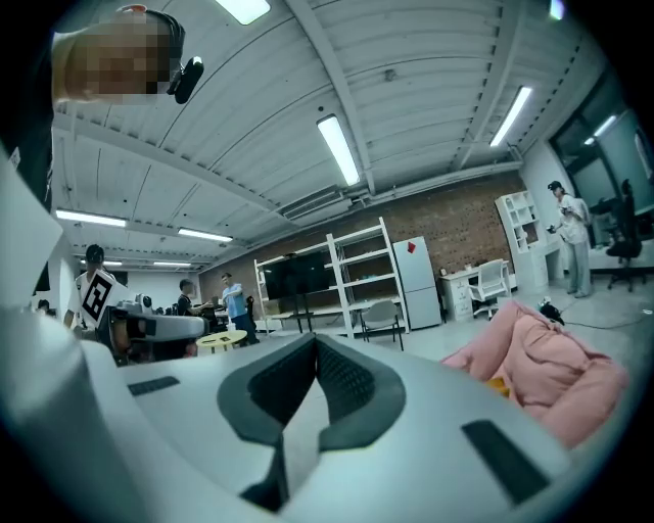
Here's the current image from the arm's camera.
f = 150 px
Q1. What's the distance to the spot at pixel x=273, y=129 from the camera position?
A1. 1.42 m.

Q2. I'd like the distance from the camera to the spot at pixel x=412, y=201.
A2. 2.85 m.

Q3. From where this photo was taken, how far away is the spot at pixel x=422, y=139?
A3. 1.76 m.

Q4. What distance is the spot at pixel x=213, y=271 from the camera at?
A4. 5.50 m.

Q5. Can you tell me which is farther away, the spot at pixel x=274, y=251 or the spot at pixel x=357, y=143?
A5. The spot at pixel x=274, y=251.

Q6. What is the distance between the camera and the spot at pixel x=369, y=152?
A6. 2.05 m.

